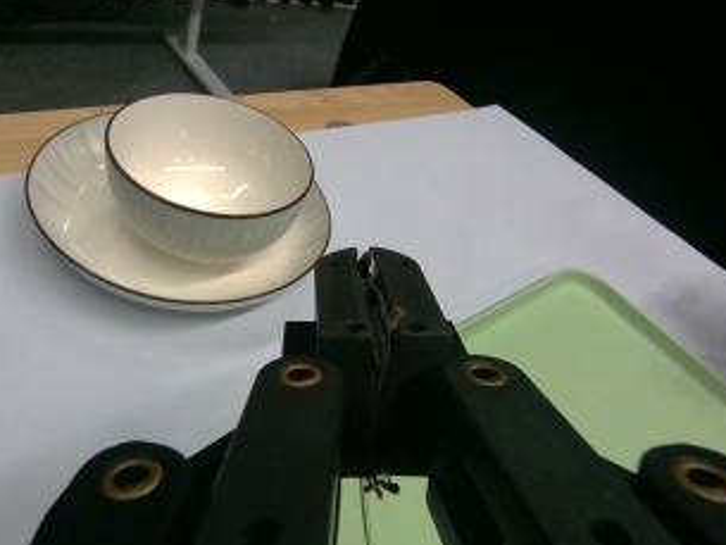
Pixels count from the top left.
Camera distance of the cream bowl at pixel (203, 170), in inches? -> ~13 in
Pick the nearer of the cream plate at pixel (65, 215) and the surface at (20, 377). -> The surface at (20, 377)
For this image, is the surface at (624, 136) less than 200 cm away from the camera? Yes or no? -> Yes
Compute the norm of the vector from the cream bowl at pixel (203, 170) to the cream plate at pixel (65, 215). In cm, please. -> ~9 cm
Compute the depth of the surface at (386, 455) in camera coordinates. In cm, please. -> ~9 cm
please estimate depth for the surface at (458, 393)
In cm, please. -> ~7 cm
